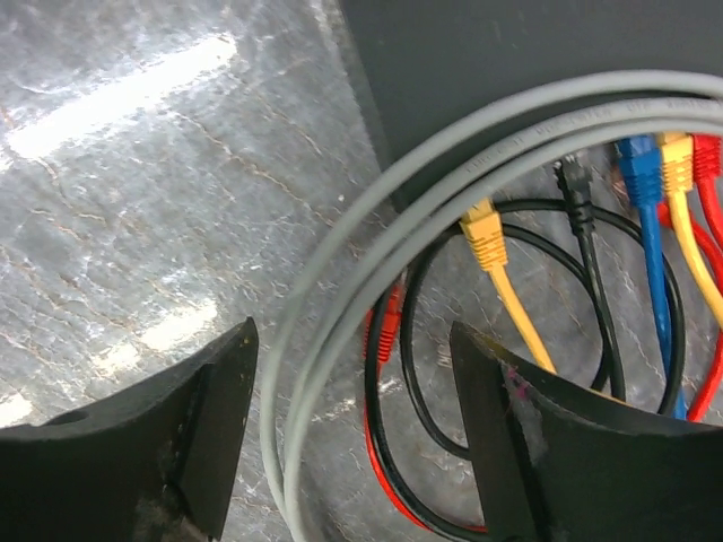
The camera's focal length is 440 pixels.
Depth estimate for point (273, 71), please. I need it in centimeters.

16.4

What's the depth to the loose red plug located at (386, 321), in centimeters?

18.4

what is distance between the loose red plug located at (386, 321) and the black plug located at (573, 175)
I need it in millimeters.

95

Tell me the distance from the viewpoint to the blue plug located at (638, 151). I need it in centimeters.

17.6

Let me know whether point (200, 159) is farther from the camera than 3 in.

Yes.

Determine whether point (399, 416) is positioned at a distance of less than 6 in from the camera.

No.

